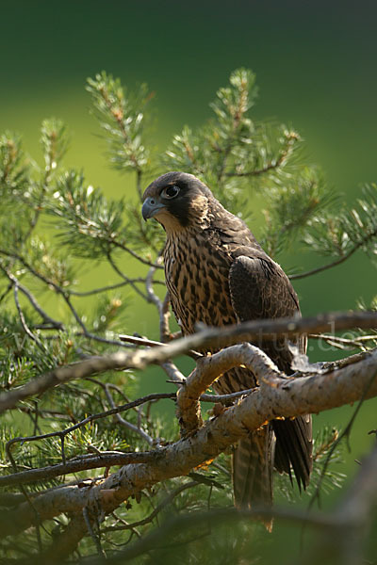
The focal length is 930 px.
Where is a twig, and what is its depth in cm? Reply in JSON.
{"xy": [92, 418], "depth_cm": 106.1}
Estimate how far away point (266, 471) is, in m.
1.378
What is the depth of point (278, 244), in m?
1.587
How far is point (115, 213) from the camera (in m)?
1.567
